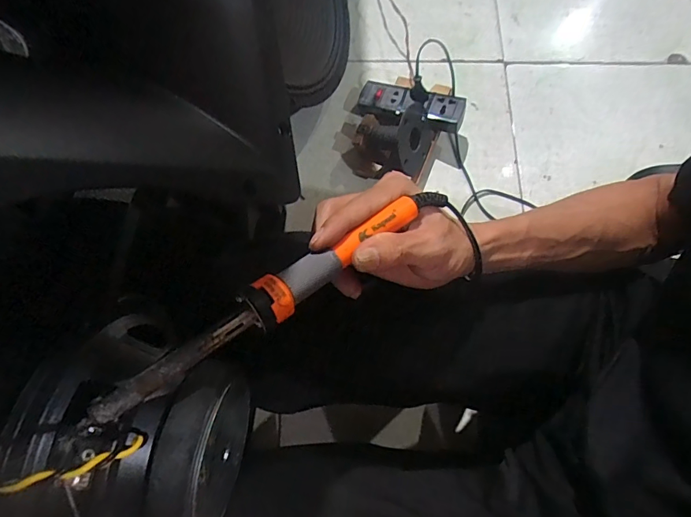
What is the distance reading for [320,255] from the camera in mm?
246

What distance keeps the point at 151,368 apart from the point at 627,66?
95.0 centimetres

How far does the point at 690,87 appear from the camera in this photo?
2.613ft

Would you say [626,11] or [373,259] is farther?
[626,11]

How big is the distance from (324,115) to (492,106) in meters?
0.299

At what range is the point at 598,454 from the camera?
34.1 centimetres

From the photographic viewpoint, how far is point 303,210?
727 millimetres

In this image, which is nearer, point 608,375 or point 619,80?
point 608,375

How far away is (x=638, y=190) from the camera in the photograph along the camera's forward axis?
39.0 centimetres

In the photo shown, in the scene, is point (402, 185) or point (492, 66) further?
point (492, 66)

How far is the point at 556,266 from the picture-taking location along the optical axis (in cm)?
38.0

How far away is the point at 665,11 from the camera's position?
848 millimetres

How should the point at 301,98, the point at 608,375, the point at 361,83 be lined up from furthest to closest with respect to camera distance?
the point at 361,83, the point at 301,98, the point at 608,375

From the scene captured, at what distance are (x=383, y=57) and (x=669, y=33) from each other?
543mm

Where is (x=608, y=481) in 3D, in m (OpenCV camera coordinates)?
(0.195, 0.166, 0.328)

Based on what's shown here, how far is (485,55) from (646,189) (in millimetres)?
531

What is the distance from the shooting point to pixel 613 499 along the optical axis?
0.320 metres

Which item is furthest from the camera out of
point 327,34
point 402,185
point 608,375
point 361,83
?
point 361,83

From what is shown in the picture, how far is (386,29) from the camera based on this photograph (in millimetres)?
809

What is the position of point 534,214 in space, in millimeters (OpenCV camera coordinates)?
(154, -35, 359)

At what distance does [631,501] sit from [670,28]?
902 mm

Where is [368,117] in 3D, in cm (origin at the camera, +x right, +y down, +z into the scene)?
(3.8, -22.9, 71.8)

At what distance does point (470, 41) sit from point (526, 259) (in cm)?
64.3
